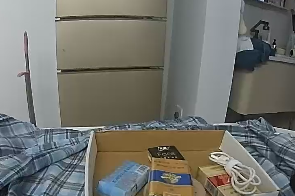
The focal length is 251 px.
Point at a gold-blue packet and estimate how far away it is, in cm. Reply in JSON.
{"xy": [168, 180], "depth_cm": 30.0}
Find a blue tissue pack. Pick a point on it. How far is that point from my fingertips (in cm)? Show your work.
Where the fingertips would meet: pixel (140, 193), depth ≈ 13.1 cm
Blue tissue pack: pixel (122, 182), depth ≈ 31.2 cm
Ahead = object depth - fingertip depth = 31.2 - 13.1 = 18.1 cm
Right of the fingertips ≈ -2.4 cm
Down from the fingertips ≈ 3.5 cm
Distance = √(ahead² + right² + down²) = √(18.1² + (-2.4)² + 3.5²) = 18.6 cm
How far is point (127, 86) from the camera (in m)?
1.224
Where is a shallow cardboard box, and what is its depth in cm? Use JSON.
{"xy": [237, 150], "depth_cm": 39.7}
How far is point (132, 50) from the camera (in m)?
1.156
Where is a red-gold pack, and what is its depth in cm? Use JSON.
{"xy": [217, 185], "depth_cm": 31.7}
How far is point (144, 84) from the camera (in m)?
1.241
